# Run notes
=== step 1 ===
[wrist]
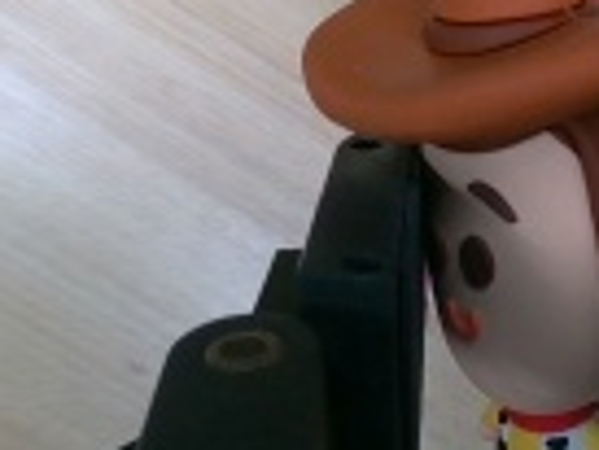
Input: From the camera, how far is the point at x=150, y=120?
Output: It's roughly 19.0 cm from the lens.
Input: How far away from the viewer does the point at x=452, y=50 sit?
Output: The point at x=452, y=50 sits about 8.9 cm away.
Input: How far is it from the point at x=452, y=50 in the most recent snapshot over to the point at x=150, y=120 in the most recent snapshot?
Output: Looks like 10.9 cm.
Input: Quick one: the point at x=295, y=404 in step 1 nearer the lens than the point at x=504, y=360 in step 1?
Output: yes
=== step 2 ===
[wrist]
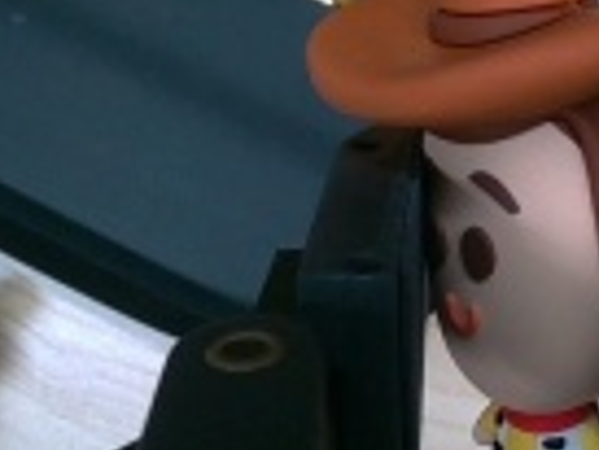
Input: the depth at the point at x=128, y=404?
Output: It's roughly 31.3 cm from the lens.
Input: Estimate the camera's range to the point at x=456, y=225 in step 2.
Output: I'd say 9.6 cm.
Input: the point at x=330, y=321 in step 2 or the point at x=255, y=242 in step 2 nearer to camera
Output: The point at x=330, y=321 in step 2, I think.
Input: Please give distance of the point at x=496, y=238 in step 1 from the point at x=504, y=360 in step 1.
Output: approx 1.3 cm
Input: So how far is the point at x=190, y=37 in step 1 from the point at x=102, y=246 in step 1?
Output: It comes to 4.5 cm.
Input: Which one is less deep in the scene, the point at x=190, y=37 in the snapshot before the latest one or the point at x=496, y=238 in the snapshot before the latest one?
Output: The point at x=496, y=238 in the snapshot before the latest one is closer to the camera.
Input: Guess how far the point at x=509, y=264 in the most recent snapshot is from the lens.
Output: 9.2 cm or so.
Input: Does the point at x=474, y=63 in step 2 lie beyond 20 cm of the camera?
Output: no
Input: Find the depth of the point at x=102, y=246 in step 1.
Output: Its depth is about 19.5 cm.
